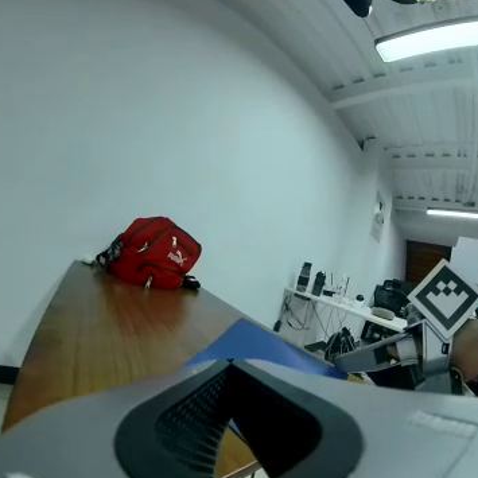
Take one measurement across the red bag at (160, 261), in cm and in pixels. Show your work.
Real size ≈ 31.0 cm
Opposite edges: (124, 233), (182, 279)
Apparent size = √((182 − 124)² + (279 − 233)²) = 74 px
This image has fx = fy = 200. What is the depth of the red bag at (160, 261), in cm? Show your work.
Distance = focal length × real size / apparent size = 200 × 31.0 / 74 = 83.8 cm
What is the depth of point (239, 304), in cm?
139.9
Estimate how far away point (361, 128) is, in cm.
197.8
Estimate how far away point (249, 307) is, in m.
1.463
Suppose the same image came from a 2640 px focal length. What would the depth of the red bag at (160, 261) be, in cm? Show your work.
Distance = focal length × real size / apparent size = 2640 × 31.0 / 74 = 1105.9 cm
